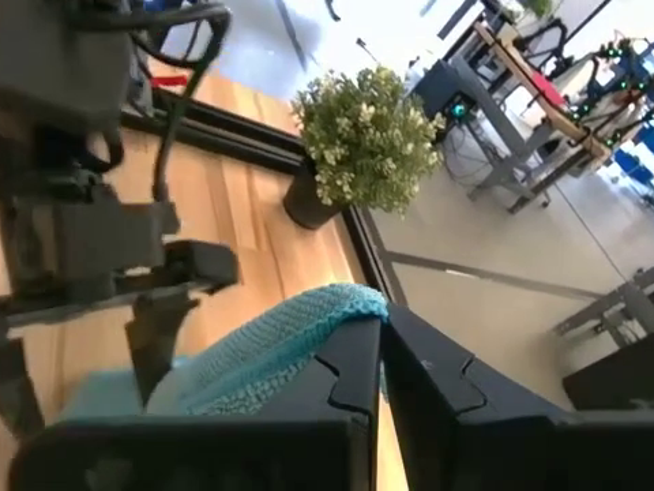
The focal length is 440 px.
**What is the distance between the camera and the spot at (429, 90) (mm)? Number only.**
3533

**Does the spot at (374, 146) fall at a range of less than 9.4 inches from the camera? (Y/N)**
N.

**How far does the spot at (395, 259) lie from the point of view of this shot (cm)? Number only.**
233.1

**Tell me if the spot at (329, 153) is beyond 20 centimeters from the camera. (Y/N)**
Y.

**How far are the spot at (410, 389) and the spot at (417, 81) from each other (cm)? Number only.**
409.2

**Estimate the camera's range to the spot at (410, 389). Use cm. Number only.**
7.9

